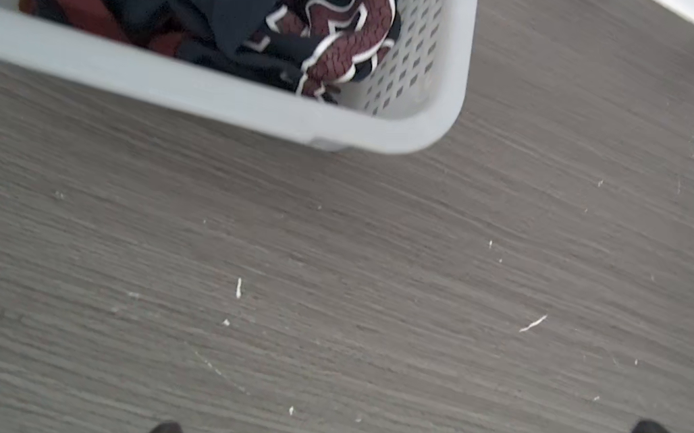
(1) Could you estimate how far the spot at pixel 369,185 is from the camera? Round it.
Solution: ~12 in
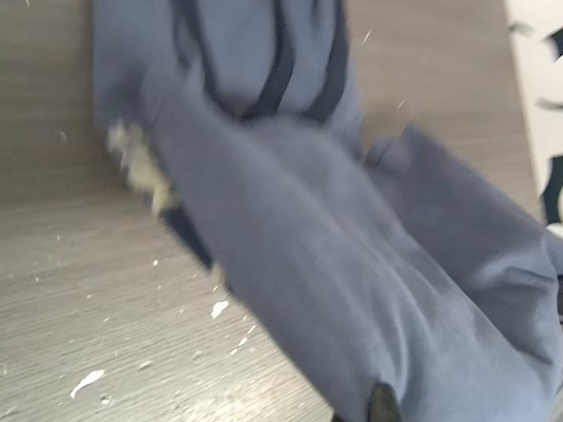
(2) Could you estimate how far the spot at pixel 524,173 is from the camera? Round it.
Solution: ~20 in
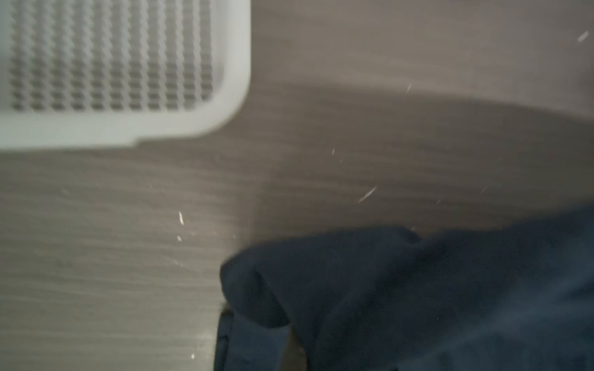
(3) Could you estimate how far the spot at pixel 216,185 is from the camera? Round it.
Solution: ~9 in
